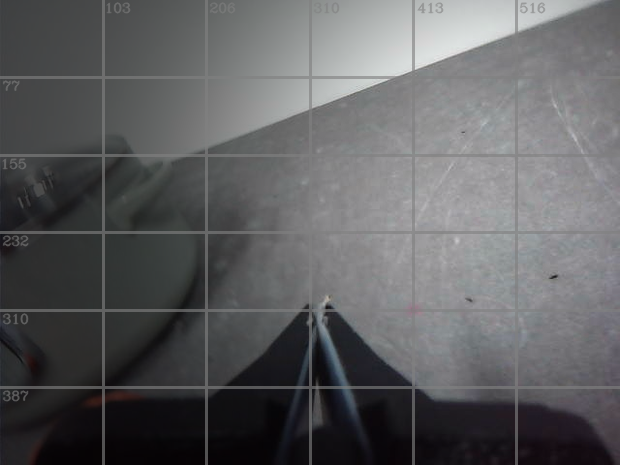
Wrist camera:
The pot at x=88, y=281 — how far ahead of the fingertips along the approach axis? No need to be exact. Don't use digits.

Sixteen centimetres.

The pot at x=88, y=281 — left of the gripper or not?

Yes.

